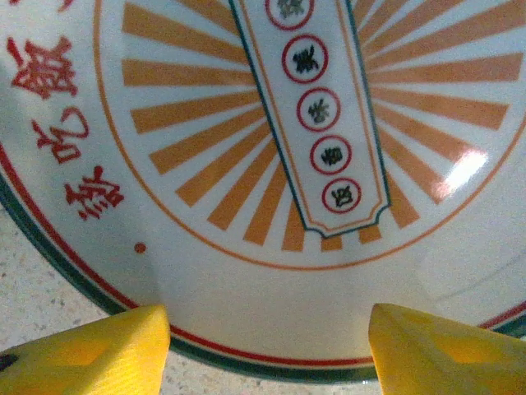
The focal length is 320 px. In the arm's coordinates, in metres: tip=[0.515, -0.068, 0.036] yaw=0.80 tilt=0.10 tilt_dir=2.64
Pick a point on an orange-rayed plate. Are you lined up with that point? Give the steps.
Orange-rayed plate: at (205, 280)
Where the gripper would land: (269, 300)
Gap right in the picture ≈ -0.020 m
Gap up in the picture ≈ 0.007 m
Picture right, in the arm's axes = (cos(yaw), sin(yaw)) = (cos(0.80), sin(0.80)) = (0.697, 0.717)
Picture up, in the arm's axes = (-sin(yaw), cos(yaw)) = (-0.717, 0.697)
Move = gap right × picture right + gap up × picture up = -0.020 × (0.697, 0.717) + 0.007 × (-0.717, 0.697) = (-0.019, -0.009) m
Goal = tip + move = (0.515, -0.068) + (-0.019, -0.009) = (0.496, -0.077) m
Length of the move = √((-0.019)² + (-0.009)²) = 0.021 m
Lined up (within 0.02 m)? 0.021 ≥ 0.02, so no
